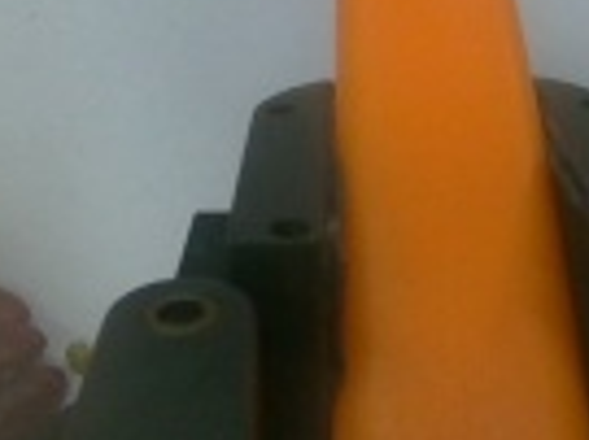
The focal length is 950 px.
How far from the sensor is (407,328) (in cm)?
8.3

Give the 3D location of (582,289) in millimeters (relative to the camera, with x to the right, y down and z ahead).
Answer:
(25, 6, 83)

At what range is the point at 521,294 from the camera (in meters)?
0.084

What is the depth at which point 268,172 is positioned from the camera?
9.1cm

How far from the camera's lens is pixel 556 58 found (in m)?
0.193

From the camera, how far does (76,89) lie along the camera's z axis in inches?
7.80

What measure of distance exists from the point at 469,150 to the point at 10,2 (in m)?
0.153

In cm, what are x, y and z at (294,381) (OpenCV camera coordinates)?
(0.0, 1.3, 8.1)

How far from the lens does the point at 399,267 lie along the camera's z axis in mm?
87

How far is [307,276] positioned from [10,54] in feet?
0.483

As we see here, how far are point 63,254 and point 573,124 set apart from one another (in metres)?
0.108

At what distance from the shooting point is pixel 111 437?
62 millimetres

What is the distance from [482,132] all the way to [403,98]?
1.1 centimetres

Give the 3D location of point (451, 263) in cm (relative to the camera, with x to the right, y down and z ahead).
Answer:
(1.4, 0.4, 8.7)

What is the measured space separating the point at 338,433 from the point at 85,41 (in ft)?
0.477

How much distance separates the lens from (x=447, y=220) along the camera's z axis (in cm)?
8.9

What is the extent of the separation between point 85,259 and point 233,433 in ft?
0.393

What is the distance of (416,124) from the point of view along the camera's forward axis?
0.318 feet
